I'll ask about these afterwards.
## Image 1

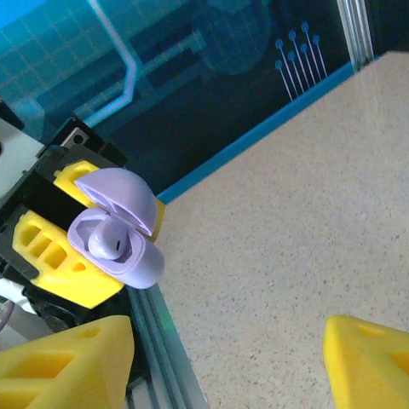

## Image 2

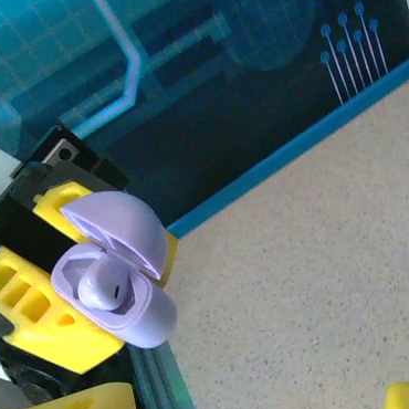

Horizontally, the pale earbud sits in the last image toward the left.
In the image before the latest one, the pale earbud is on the left.
